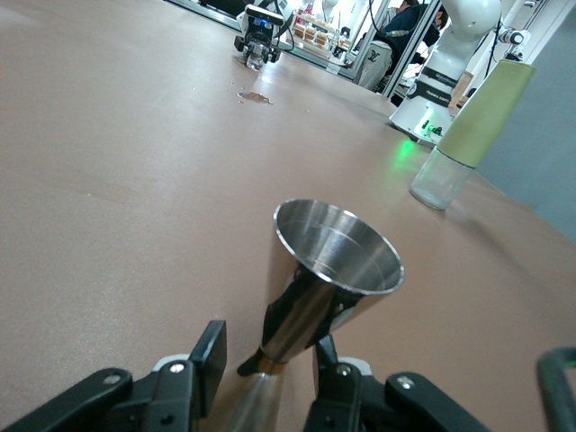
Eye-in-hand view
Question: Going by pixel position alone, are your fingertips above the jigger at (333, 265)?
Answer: no

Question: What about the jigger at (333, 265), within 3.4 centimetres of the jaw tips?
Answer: no

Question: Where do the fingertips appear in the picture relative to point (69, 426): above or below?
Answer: above

